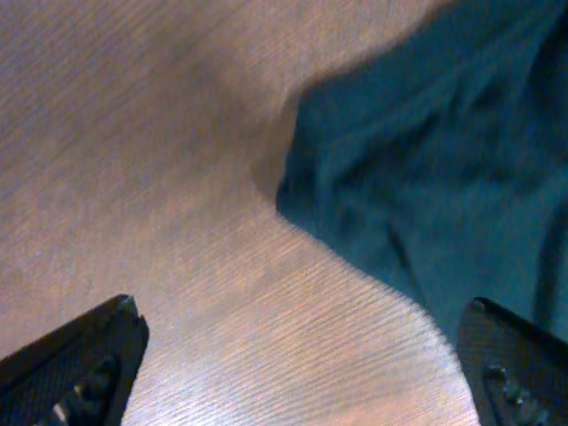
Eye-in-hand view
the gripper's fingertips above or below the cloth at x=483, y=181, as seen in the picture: below
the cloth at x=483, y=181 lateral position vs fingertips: right by 74 millimeters
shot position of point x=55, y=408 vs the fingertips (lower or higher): lower
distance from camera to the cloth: 154 millimeters
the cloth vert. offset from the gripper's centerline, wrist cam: up by 18 millimeters
